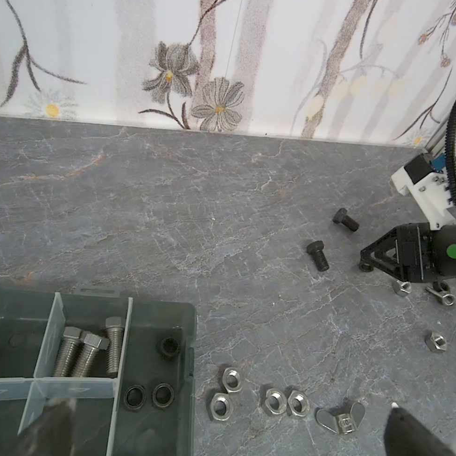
- Suppose the picture is shown in a mirror. Does the silver screw at pixel (113,321) then appear on the left?
- no
- If the matte black hex-head bolt at pixel (316,248) rolls and bumps the silver screw at pixel (113,321), does the silver screw at pixel (113,321) get pushed left or right as the camera sees it?
- left
